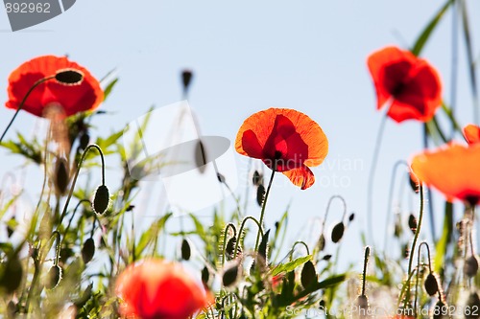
The longest measurement of the poppy seed pod at (61,175) is around 0.025 m.
The estimated width of the poppy seed pod at (61,175) is 0.010 m.
Measured from the camera, the green stem at (263,210) is 0.668 m away.
The estimate for the length of the red poppy flower at (52,87) is 0.071 m.
The estimated depth of the green leaf at (290,265) from the camera is 0.665 m.
